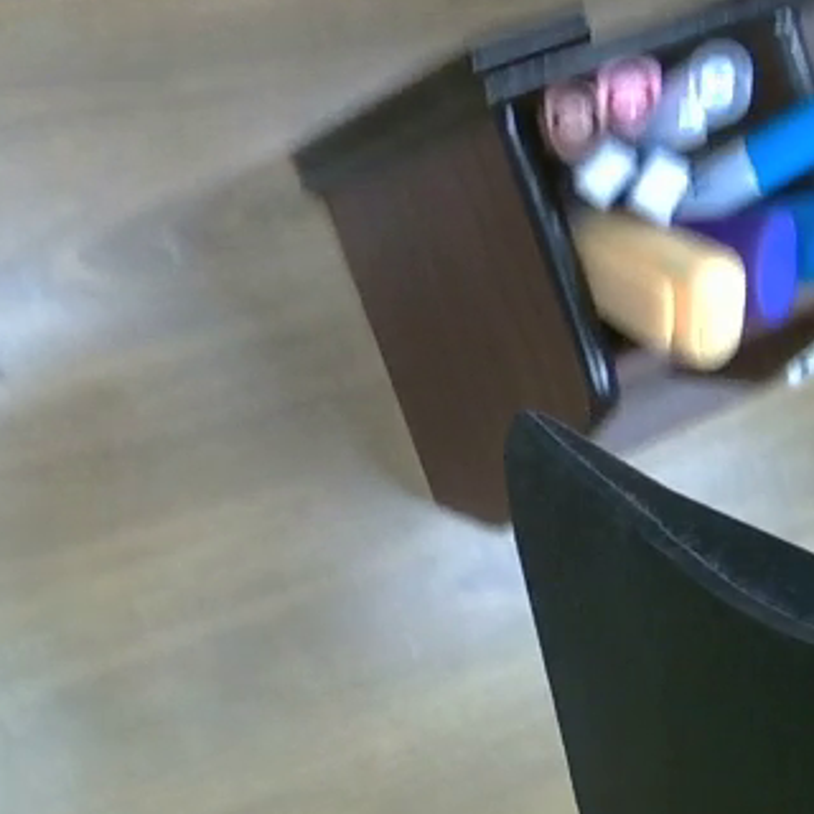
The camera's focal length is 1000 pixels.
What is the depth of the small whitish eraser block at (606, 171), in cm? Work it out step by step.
Physical size ≈ 1.4 cm
Opposite edges: (581, 197), (630, 149)
Size in pixels = √((630 - 581)² + (197 - 149)²) = 69 px
Distance = focal length · physical size / size in pixels = 1000 · 1.4 / 69 = 20.3 cm
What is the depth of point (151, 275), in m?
0.337
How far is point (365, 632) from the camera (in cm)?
34.5
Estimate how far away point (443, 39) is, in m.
0.364
